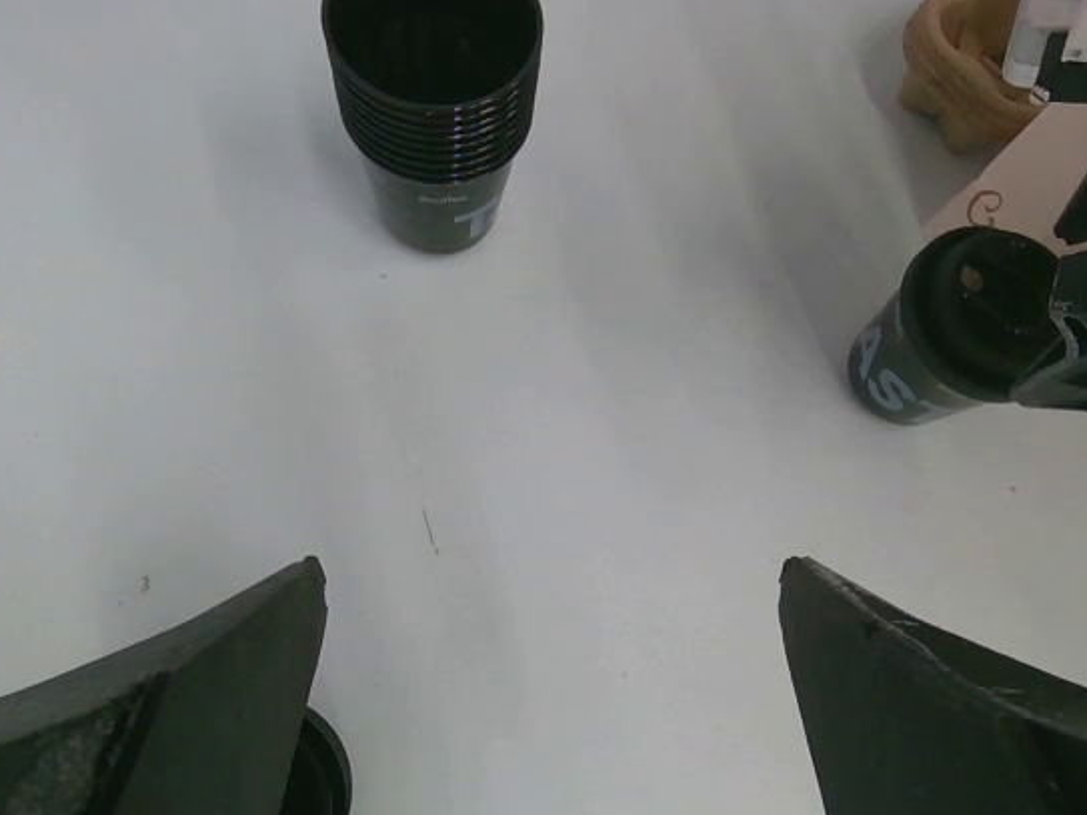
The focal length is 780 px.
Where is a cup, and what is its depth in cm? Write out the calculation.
Location: (433, 73)
Edge pixels: (345, 125), (531, 125)
Size in pixels = 531 − 345 = 186 px
True size ≈ 8.1 cm
Distance from the camera = focal length × true size ÷ size in pixels = 780 × 8.1 ÷ 186 = 34.0 cm
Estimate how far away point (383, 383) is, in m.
0.417
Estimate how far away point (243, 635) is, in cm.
11.1
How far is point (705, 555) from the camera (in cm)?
41.9
